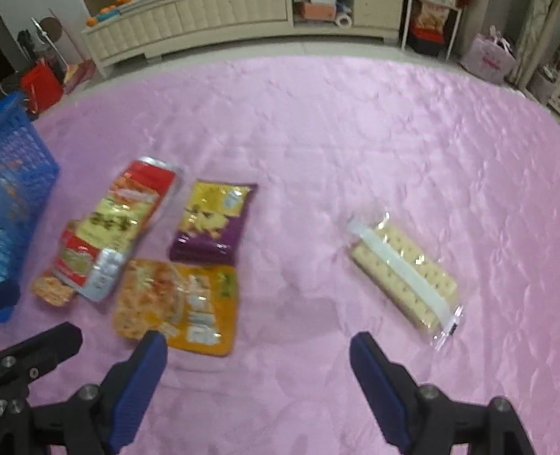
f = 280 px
(1) Is pixel (128, 162) less than 4.9 in from the camera?
[A] Yes
[B] No
Solution: [B]
(2) Please determine how far apart pixel (177, 152) and pixel (323, 380) are.
[A] 9.5 in
[B] 2.1 in
[C] 4.4 in
[D] 1.0 in
Solution: [A]
(3) Which is the far one, pixel (389, 262) or pixel (165, 249)?
[A] pixel (389, 262)
[B] pixel (165, 249)
Solution: [B]
